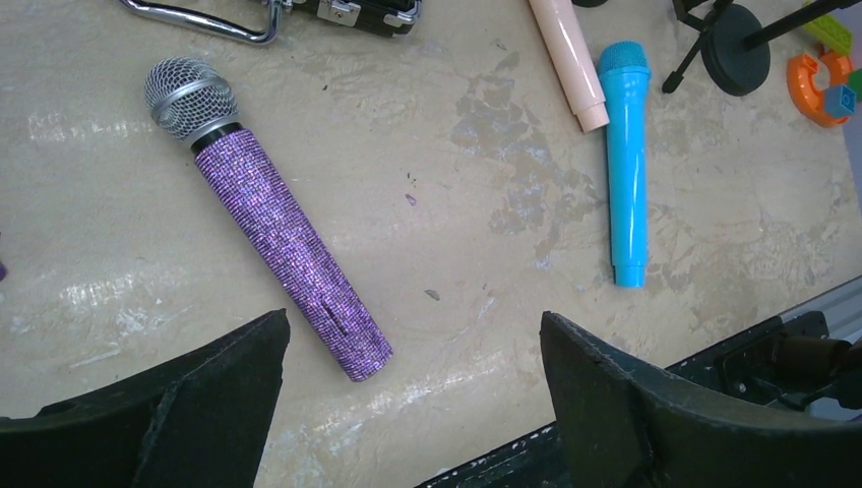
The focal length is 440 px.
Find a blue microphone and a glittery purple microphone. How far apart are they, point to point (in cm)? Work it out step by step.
Blue microphone: at (623, 68), depth ≈ 40.3 cm
Glittery purple microphone: at (189, 97), depth ≈ 25.5 cm
Offset across the image ≈ 32.8 cm
Depth offset = 40.3 - 25.5 = 14.8 cm
Total distance = √(offset across the image² + depth offset²) = √(32.8² + 14.8²) = 36.0 cm
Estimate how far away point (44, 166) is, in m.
0.265
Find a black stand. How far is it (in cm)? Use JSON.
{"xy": [731, 43], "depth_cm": 51.0}
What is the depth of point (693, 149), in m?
0.493
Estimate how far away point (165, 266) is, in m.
0.286
